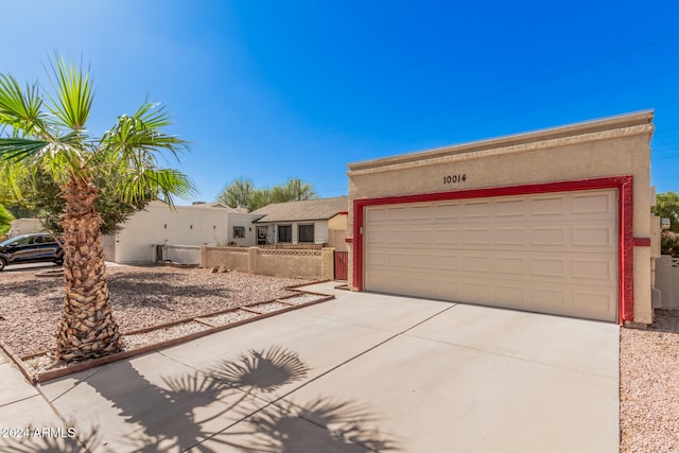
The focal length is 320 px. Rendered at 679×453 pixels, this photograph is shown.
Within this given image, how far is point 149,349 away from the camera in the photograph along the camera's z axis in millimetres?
4738

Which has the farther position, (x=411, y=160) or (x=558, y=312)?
(x=411, y=160)

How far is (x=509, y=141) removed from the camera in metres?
6.84

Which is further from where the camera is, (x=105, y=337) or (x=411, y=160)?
(x=411, y=160)

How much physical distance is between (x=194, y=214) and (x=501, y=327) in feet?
69.7

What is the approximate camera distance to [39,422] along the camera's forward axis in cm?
300

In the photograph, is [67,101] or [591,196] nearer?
[67,101]

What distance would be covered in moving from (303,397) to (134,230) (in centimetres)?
1996

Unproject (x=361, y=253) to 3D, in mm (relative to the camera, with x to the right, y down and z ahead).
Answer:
(621, 757, 9203)

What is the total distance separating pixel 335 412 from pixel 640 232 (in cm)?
601

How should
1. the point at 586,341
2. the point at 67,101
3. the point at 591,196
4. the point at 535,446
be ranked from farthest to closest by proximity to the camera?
the point at 591,196
the point at 586,341
the point at 67,101
the point at 535,446

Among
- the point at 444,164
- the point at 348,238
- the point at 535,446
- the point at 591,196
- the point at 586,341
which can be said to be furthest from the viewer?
the point at 348,238

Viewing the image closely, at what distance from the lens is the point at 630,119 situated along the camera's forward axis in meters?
5.65

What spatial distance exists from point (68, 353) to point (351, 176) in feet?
23.6

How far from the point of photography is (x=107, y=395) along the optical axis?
11.5ft

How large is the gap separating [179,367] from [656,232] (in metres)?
8.15

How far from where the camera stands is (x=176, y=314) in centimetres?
697

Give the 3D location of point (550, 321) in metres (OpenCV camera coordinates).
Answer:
(3.91, 1.77, 5.98)

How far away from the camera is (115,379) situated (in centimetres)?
388

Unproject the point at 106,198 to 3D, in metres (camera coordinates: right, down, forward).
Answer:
(-7.66, -0.91, 10.61)

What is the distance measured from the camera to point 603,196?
5980 millimetres

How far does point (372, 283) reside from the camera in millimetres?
9055

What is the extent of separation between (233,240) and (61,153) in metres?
23.1
